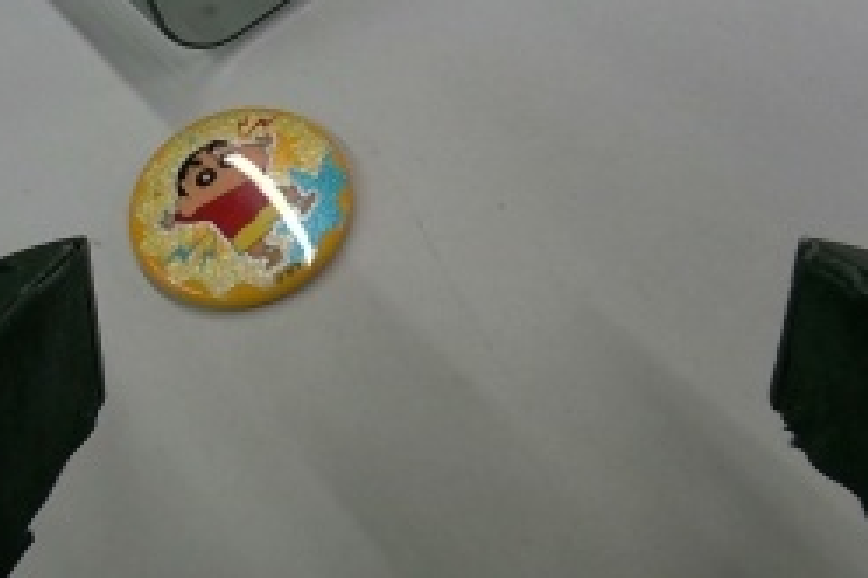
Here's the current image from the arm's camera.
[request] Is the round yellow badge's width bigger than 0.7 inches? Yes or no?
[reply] Yes.
